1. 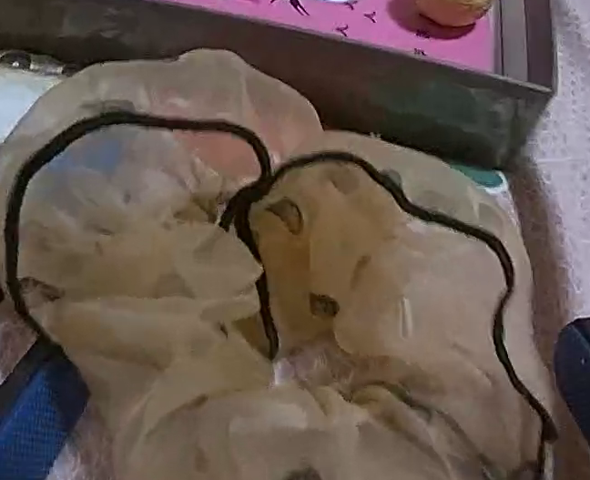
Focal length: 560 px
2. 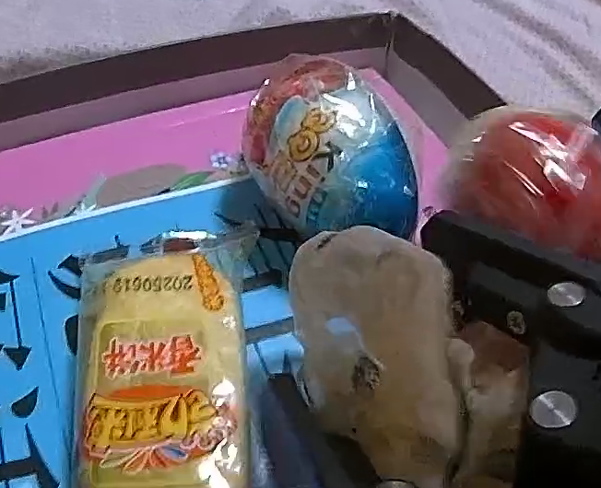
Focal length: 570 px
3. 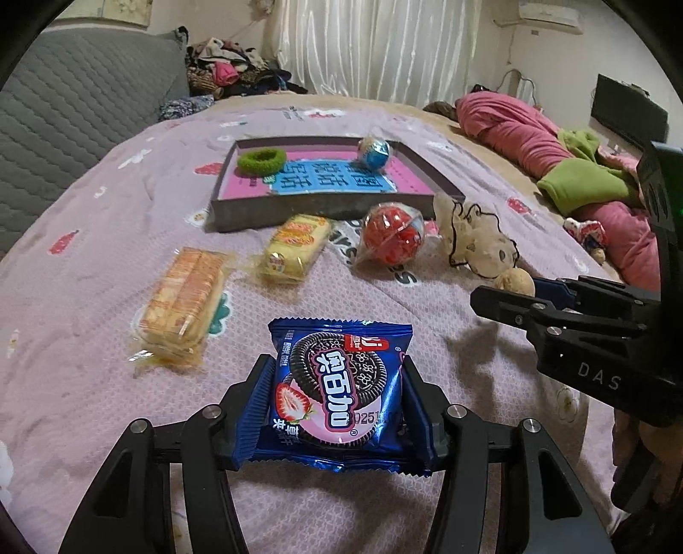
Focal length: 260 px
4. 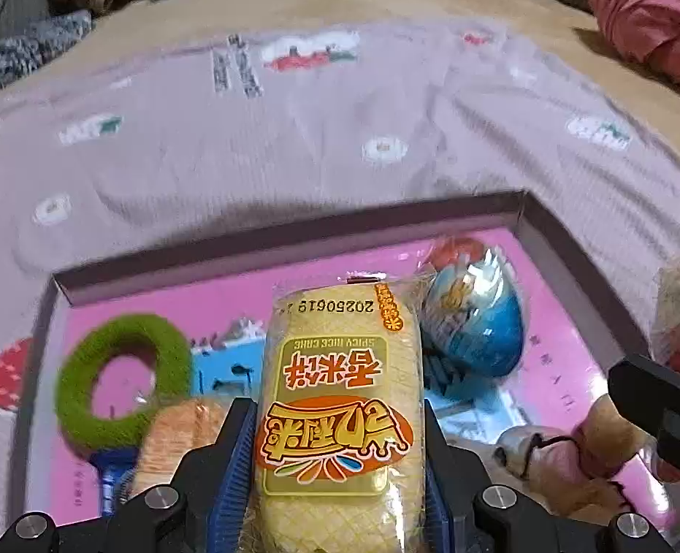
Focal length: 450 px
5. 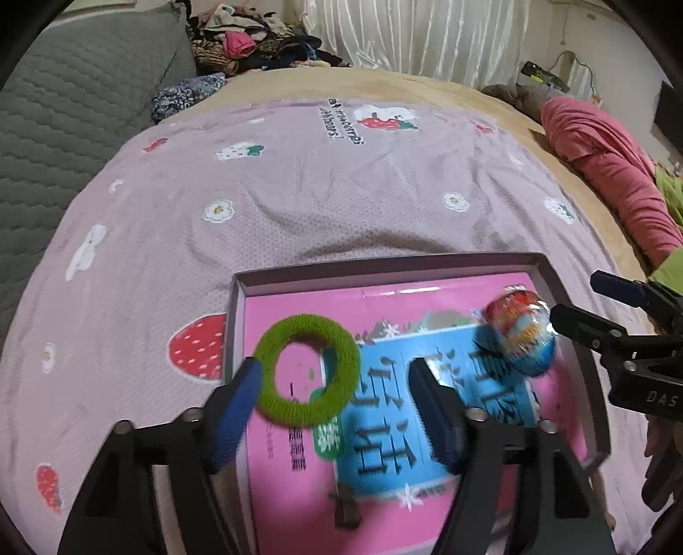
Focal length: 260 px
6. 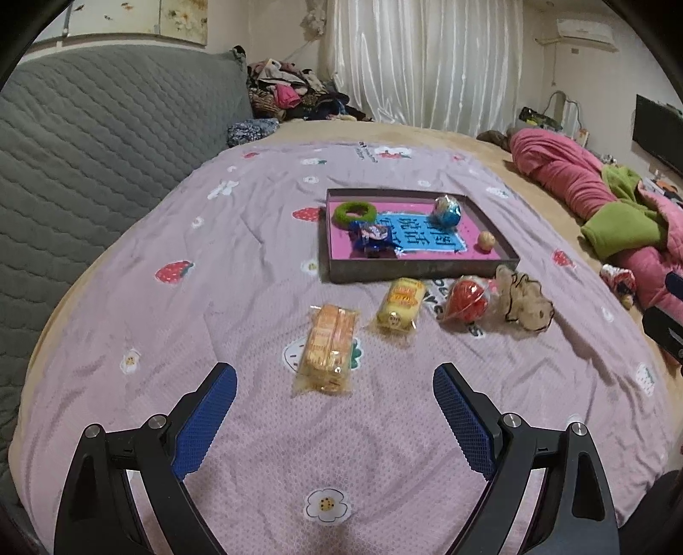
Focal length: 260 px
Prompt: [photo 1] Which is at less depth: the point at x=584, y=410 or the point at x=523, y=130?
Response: the point at x=584, y=410

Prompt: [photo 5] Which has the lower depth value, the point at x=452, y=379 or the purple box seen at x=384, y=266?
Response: the point at x=452, y=379

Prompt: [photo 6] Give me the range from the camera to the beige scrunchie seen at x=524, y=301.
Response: It's roughly 252mm from the lens.

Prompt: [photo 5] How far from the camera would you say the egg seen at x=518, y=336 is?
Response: It's about 157mm away.

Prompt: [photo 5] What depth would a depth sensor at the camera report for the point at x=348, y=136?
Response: The point at x=348, y=136 sits about 369mm away.

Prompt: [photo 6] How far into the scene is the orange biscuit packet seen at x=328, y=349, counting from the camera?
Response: Close to 236mm.

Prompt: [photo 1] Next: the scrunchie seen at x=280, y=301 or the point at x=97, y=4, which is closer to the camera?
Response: The scrunchie seen at x=280, y=301 is closest.

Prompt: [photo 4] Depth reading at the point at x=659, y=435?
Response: It's roughly 80mm from the lens.

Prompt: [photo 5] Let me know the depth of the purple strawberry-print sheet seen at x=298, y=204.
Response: Roughly 262mm.

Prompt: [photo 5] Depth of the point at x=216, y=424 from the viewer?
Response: About 70mm from the camera.

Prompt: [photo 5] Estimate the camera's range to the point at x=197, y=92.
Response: Estimated at 609mm.

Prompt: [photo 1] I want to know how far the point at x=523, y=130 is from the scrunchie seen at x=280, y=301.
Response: 106mm or so.

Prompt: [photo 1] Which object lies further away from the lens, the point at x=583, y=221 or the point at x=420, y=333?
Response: The point at x=583, y=221 is the more distant one.

